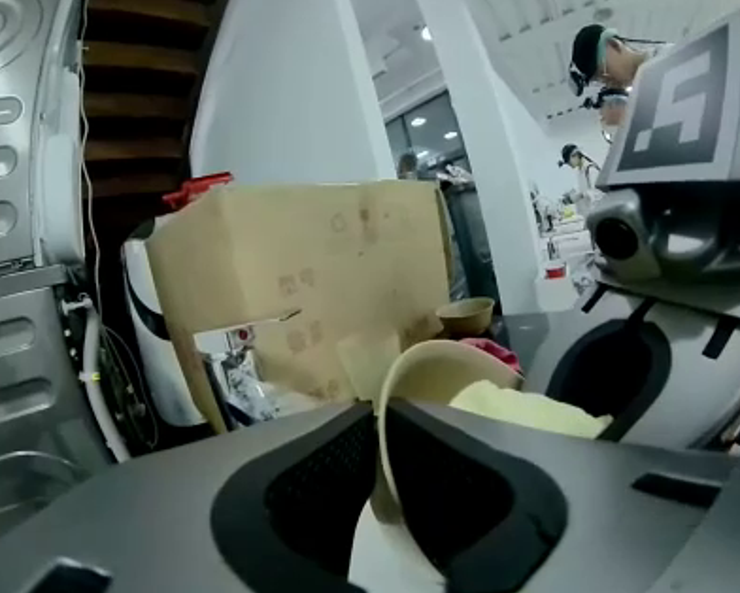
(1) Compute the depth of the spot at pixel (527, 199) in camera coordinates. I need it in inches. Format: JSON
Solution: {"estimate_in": 50.2}
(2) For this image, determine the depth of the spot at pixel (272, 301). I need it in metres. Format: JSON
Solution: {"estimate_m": 0.340}
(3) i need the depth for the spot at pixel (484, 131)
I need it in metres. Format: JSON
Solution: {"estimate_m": 1.246}
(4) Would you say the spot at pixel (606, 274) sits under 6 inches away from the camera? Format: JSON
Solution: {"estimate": true}
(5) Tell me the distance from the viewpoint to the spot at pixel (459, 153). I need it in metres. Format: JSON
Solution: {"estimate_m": 4.212}
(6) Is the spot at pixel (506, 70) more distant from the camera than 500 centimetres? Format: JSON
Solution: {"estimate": false}
